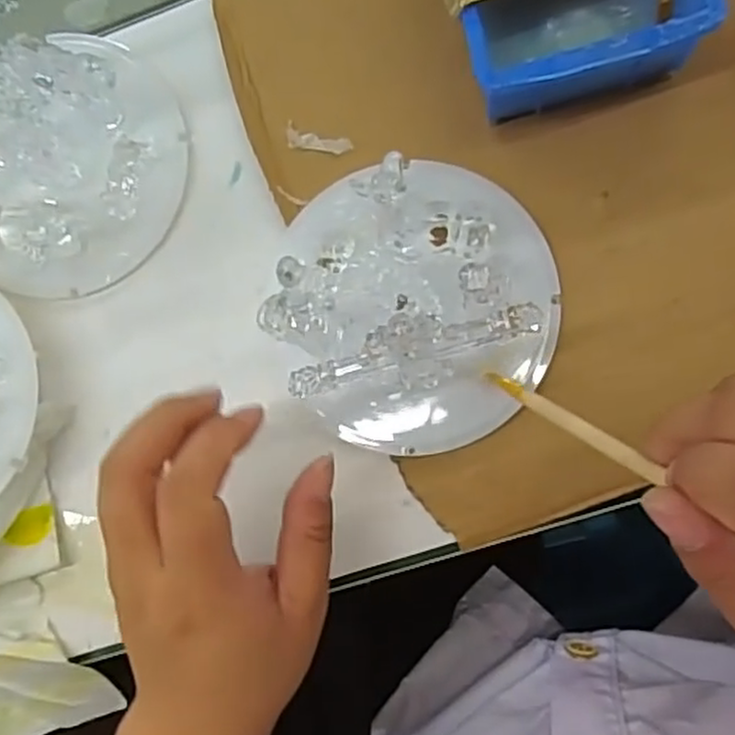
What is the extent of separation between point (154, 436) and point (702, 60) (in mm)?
279

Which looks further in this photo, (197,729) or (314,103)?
(314,103)

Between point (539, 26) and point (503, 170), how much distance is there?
6.2cm

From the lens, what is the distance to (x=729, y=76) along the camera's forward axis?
0.317 metres

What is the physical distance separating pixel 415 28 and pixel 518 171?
3.34 inches

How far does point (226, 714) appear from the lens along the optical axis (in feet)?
0.858

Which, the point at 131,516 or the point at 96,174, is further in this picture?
the point at 96,174

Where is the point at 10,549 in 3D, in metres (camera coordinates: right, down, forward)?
(-0.165, 0.084, 0.338)

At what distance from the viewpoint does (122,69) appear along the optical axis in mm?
359

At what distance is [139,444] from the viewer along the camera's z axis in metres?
0.238

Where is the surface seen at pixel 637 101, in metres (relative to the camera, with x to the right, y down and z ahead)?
(0.120, -0.119, 0.326)

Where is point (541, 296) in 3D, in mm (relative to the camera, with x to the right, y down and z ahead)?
(77, -31, 322)

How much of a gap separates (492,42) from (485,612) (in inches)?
12.17

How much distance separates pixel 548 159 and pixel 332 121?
10.3 centimetres

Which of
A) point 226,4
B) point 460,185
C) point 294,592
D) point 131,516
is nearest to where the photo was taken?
point 131,516

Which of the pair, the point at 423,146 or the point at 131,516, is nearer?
the point at 131,516

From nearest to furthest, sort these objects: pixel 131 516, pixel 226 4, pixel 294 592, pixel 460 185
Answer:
1. pixel 131 516
2. pixel 294 592
3. pixel 460 185
4. pixel 226 4

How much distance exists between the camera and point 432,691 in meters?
0.414

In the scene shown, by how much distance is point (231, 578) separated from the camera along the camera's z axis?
24.5 cm

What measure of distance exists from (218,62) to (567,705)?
32.3cm

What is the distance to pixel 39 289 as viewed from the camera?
355 mm

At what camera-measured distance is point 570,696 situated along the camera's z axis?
0.870 feet

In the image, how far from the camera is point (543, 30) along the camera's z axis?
0.320m
